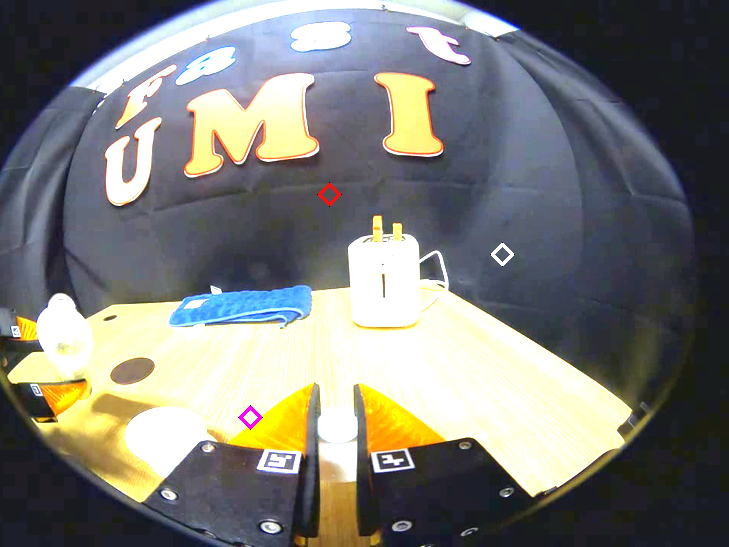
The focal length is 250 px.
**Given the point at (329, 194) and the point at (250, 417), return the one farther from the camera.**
The point at (329, 194)

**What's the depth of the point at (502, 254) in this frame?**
~60.9 cm

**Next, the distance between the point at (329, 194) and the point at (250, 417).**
~56.1 cm

